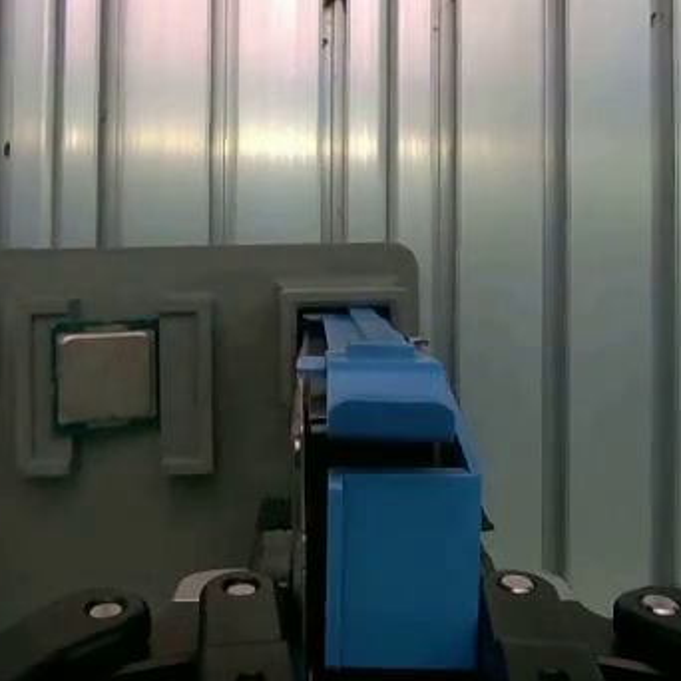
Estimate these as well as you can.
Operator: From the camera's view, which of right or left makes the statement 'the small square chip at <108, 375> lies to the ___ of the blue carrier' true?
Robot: left
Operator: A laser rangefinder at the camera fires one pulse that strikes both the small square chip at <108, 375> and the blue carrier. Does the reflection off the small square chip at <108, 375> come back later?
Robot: yes
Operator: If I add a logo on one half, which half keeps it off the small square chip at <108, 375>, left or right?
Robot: right
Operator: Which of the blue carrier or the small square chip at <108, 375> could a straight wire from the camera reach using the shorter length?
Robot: the blue carrier
